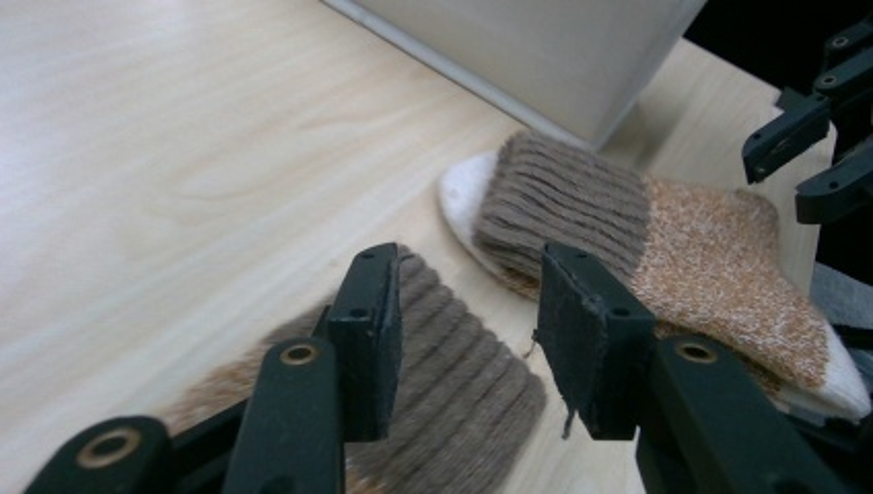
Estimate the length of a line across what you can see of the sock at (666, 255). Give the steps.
Actual span: about 17.8 cm
Opposite edges: (457, 165), (831, 327)
Span in pixels = sqrt((831 - 457)^2 + (327 - 165)^2) = 408 px
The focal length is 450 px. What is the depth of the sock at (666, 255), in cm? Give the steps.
Distance from the camera = focal length * actual span / span in pixels = 450 * 17.8 / 408 = 19.6 cm
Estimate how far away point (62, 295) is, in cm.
15.4
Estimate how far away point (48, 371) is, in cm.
14.0
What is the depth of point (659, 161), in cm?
29.1
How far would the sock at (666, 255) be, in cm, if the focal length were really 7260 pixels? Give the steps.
Distance from the camera = focal length * actual span / span in pixels = 7260 * 17.8 / 408 = 316.7 cm
